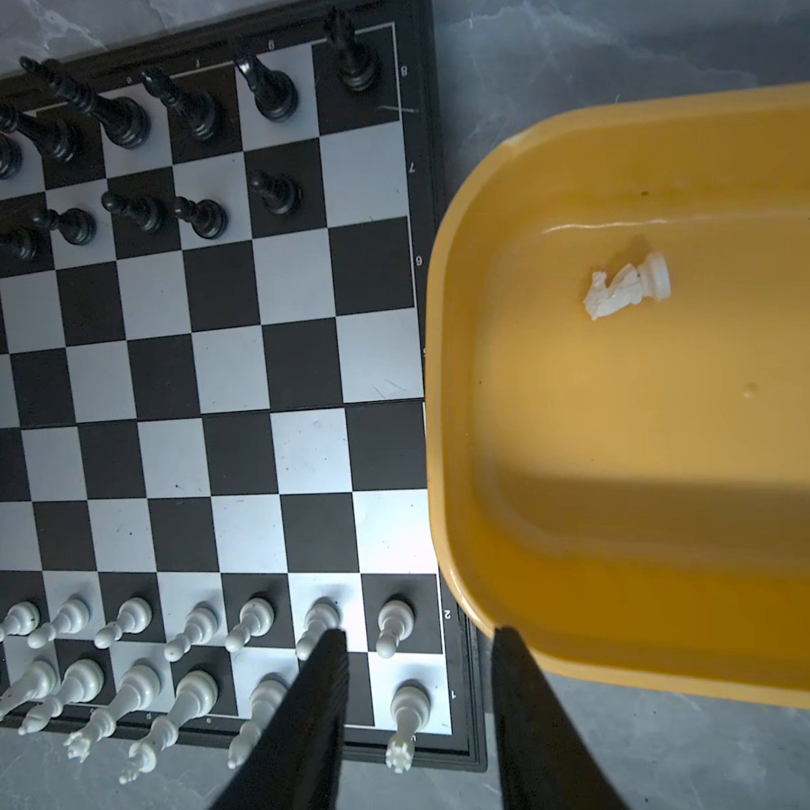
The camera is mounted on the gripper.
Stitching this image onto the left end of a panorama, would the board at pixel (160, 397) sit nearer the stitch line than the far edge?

no

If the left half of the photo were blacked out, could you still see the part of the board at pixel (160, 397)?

no

